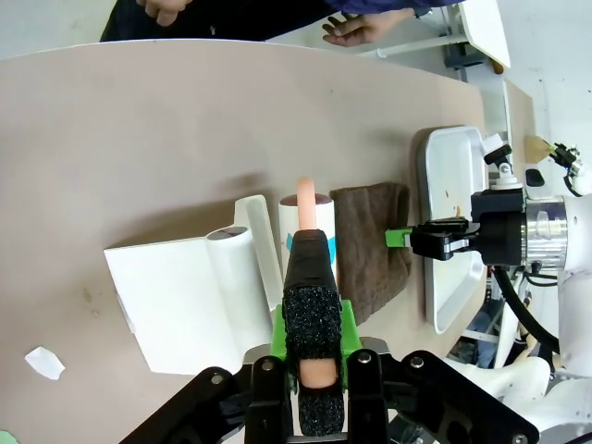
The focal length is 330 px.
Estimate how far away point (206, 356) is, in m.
0.215
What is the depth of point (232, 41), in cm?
25.2
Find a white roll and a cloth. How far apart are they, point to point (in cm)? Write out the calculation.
White roll: at (231, 245), depth ≈ 17.2 cm
Cloth: at (373, 270), depth ≈ 41.1 cm
Gap in the image plane ≈ 13.1 cm
Depth gap = 41.1 - 17.2 = 23.9 cm
Straight-line distance = √(gap in the image plane² + depth gap²) = √(13.1² + 23.9²) = 27.3 cm
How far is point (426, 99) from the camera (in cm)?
51.2
